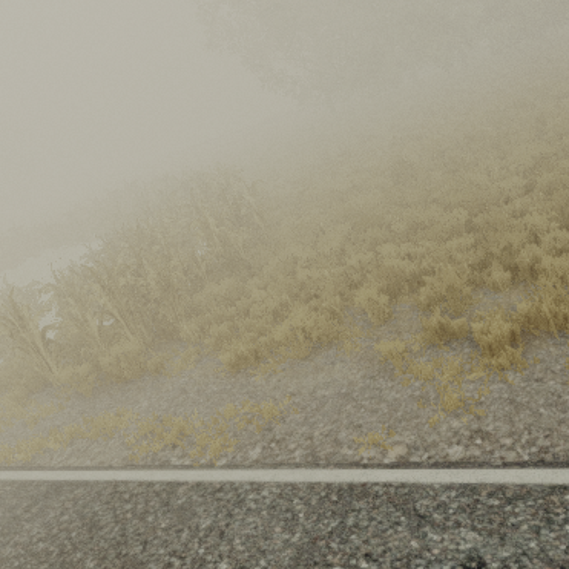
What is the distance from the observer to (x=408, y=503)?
13.3ft

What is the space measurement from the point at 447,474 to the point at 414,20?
30830 millimetres

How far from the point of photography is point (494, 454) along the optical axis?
427 cm

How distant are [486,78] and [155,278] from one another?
2419 centimetres

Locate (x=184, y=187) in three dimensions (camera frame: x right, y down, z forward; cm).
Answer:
(-420, -419, 2209)

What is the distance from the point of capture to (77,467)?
697 centimetres

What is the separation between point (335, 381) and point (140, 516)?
266cm

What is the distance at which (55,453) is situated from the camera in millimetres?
7663

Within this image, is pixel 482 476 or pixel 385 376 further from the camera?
pixel 385 376

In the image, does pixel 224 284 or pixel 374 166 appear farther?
pixel 374 166

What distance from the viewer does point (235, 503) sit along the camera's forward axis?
16.1ft

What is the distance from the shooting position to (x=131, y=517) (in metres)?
5.37

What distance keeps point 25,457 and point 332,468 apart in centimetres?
516

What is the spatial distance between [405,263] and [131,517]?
5429 millimetres

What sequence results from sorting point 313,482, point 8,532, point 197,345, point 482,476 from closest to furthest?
point 482,476 → point 313,482 → point 8,532 → point 197,345

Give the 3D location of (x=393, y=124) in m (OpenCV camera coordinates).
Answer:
(5.01, -7.22, 21.78)

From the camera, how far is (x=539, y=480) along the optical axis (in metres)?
3.71

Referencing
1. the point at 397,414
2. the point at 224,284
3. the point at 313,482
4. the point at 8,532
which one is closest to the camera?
the point at 313,482

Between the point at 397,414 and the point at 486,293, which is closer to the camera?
the point at 397,414

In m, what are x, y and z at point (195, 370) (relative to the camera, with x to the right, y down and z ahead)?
(-1.41, 1.42, 8.34)

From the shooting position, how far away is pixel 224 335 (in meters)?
8.75

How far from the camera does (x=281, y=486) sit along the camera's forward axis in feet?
16.0
